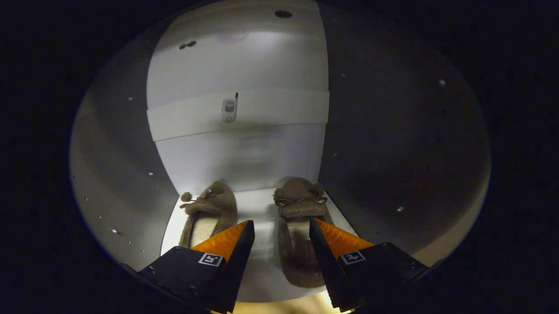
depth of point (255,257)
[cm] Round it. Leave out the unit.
16

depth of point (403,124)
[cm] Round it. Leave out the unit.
10

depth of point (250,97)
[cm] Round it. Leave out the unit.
21

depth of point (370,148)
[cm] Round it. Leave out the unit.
16

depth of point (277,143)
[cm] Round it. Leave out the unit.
26

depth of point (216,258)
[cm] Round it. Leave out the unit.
6

